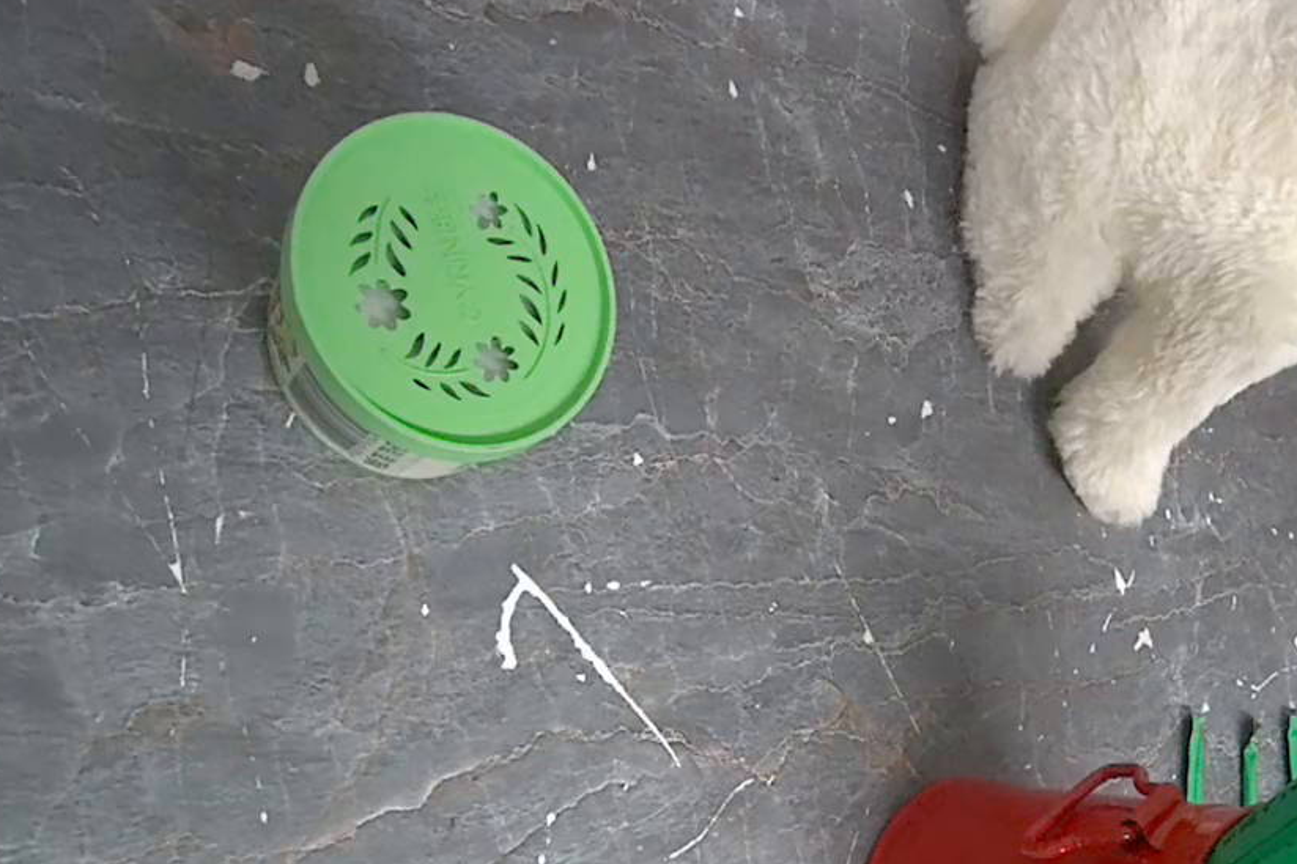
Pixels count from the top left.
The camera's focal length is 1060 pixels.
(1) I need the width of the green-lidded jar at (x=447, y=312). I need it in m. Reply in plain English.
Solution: To grasp the green-lidded jar at (x=447, y=312), the gripper must open about 0.069 meters.
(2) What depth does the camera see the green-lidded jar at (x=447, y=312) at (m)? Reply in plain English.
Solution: The z-distance from the camera to the green-lidded jar at (x=447, y=312) is 0.218 meters.
